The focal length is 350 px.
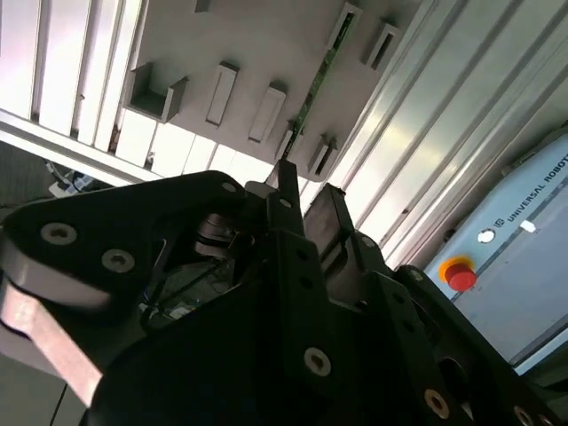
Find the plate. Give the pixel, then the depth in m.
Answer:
(257, 53), 0.307 m

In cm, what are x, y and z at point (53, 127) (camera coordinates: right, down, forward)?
(-23.6, -8.5, 35.8)

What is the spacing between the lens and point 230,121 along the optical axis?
33.9cm

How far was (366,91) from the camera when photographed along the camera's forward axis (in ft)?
1.05

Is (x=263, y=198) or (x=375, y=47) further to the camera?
(x=375, y=47)

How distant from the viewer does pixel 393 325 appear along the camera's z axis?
0.08m

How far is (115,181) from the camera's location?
38.6 cm

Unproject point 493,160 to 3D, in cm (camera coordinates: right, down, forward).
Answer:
(21.6, -5.1, 35.7)

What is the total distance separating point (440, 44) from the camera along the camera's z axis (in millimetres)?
303

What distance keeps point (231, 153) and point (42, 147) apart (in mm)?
202

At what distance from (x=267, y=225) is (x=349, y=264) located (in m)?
0.03

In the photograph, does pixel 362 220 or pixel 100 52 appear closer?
pixel 100 52

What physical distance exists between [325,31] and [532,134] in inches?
8.92

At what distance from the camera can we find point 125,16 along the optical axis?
0.30m

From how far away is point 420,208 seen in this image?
39.1 centimetres

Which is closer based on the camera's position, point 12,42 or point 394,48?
point 394,48

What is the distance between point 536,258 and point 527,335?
127 millimetres

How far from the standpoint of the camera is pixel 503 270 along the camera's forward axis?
0.39 m
